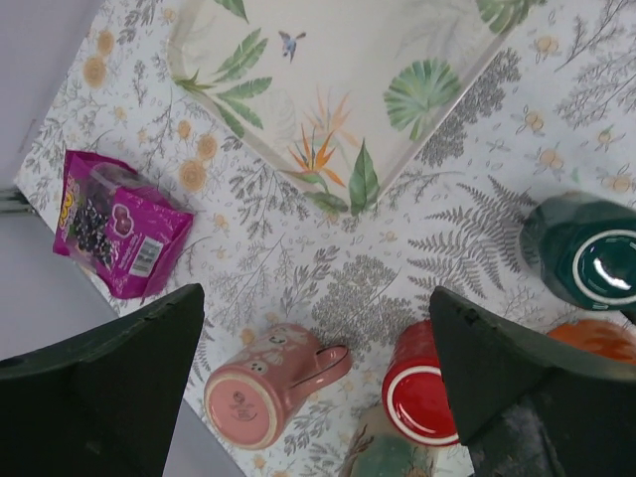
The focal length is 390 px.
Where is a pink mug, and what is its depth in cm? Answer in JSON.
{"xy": [260, 397], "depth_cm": 34.2}
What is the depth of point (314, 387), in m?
0.368
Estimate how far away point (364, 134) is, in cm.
38.6
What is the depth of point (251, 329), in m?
0.477
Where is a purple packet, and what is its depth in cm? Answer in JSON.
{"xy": [120, 224], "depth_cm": 44.2}
